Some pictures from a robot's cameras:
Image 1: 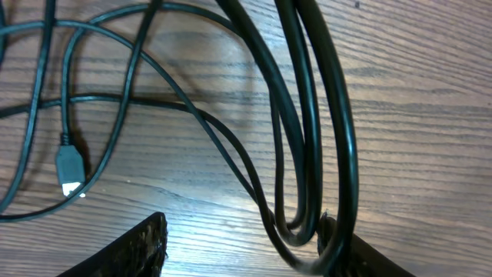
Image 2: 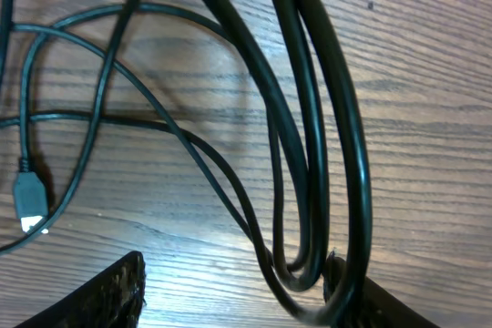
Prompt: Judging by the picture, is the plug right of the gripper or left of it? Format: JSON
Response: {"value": "left"}

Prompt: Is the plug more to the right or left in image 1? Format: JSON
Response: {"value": "left"}

